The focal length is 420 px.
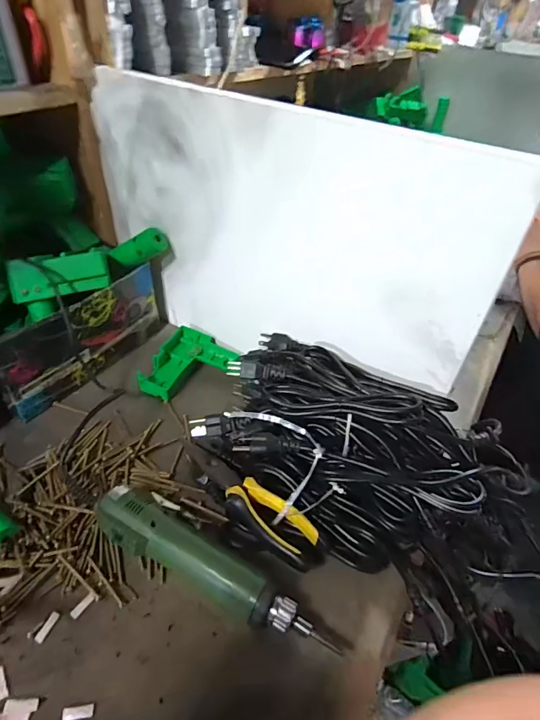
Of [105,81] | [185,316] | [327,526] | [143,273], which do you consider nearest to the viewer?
[327,526]

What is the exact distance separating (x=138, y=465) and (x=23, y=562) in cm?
13.6

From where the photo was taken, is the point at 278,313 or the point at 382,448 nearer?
the point at 382,448

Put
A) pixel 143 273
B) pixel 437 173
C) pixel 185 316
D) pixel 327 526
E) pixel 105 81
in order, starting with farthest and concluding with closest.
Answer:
1. pixel 185 316
2. pixel 143 273
3. pixel 105 81
4. pixel 327 526
5. pixel 437 173

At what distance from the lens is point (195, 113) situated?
0.43 meters

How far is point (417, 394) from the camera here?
1.466 feet

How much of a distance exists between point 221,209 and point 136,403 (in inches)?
10.42

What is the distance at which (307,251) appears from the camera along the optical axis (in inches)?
18.37

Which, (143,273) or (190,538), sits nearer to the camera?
(190,538)

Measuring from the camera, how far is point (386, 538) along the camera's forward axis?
40.6 cm

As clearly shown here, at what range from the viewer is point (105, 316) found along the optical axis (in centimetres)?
54.0

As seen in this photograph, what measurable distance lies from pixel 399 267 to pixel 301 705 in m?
0.38

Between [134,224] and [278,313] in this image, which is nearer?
[278,313]

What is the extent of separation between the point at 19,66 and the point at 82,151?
0.10 meters

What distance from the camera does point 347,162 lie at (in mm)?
397

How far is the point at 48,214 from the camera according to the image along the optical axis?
1.841ft

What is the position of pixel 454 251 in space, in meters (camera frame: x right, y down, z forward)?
(0.164, -0.097, 0.376)

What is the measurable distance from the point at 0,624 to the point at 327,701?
271 mm

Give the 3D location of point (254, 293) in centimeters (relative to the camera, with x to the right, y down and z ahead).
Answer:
(-1.9, -8.5, 53.5)

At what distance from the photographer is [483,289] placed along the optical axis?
1.205ft

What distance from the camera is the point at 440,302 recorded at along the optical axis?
0.40 metres

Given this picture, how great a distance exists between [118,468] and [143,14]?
0.57 meters

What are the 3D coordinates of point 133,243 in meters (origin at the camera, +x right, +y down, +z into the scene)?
(-0.176, -0.150, 0.543)
